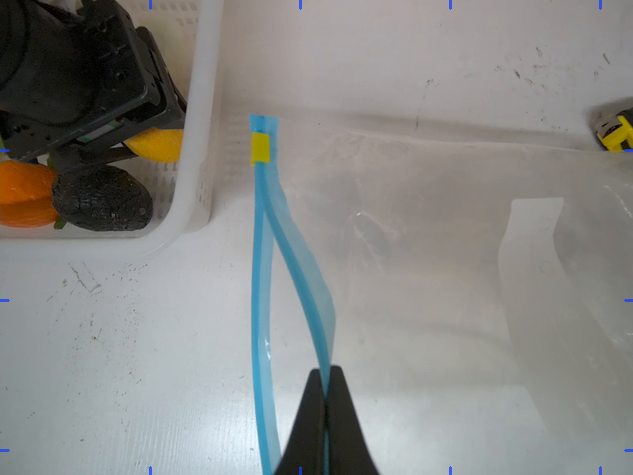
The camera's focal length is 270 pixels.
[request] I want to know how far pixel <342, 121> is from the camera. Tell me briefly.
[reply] Depth: 28.3 centimeters.
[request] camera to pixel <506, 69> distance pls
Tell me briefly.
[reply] Around 28.0 centimeters.
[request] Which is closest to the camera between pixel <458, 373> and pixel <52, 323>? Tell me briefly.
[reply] The nearer one is pixel <458, 373>.
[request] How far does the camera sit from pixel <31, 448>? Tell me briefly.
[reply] 25.4 centimeters or so.
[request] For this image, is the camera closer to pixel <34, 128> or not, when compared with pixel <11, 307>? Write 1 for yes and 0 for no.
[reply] 1
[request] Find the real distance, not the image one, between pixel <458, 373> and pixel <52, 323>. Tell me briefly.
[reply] Looks like 38.7 centimeters.
